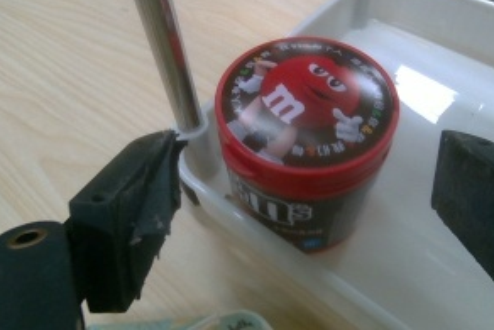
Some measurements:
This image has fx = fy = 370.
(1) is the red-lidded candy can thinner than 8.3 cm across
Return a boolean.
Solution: True
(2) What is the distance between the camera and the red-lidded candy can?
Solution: Around 12.4 cm
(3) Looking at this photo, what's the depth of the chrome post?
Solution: Around 12.4 cm
